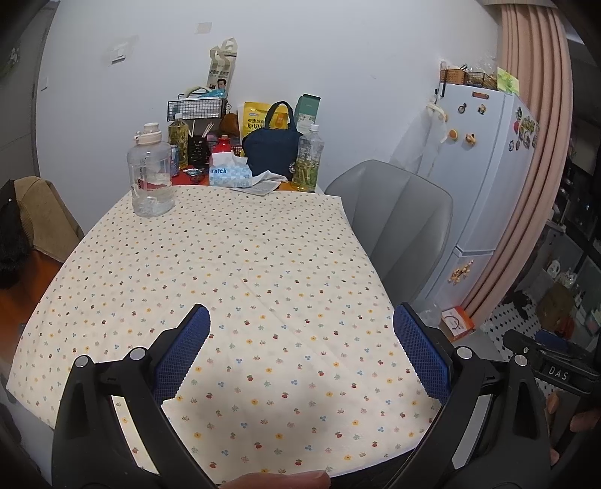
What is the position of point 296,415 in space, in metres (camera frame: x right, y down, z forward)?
(-0.004, 0.197, 0.206)

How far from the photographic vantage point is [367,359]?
28.4cm

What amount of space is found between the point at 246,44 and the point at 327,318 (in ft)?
3.776

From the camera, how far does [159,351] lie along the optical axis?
6.7 cm

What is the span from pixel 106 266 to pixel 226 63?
904 millimetres

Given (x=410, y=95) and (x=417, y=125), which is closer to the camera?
(x=410, y=95)

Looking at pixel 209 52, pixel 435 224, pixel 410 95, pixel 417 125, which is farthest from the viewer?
pixel 417 125

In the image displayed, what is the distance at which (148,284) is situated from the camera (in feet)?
1.057

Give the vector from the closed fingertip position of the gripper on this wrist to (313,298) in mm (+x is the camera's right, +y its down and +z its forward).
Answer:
(23, 61, 244)

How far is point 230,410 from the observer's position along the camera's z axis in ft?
0.648

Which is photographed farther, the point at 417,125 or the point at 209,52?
the point at 417,125

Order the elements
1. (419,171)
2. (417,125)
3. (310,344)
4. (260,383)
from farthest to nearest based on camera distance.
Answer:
(419,171)
(417,125)
(310,344)
(260,383)

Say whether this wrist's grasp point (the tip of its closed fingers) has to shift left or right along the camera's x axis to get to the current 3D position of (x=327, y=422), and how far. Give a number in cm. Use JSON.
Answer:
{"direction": "right", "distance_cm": 3.1}

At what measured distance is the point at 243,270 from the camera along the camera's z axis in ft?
1.312

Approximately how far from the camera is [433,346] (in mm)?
71

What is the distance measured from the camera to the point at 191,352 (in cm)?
8.6

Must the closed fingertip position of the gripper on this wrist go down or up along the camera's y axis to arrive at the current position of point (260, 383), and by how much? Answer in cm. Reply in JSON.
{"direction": "down", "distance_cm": 13.5}

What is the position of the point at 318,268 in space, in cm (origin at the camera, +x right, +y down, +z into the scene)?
(3.6, 5.3, 44.2)

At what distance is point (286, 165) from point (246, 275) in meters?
0.528

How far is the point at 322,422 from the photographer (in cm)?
20.2

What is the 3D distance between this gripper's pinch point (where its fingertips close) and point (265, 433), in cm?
18.3

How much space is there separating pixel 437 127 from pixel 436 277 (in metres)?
0.847

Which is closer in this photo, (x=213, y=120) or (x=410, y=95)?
(x=213, y=120)

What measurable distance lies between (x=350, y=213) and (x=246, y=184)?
1.249ft

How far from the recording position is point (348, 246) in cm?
52.7

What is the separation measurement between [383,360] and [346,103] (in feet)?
3.744

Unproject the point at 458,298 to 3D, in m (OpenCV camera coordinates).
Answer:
(1.052, 0.384, 1.240)
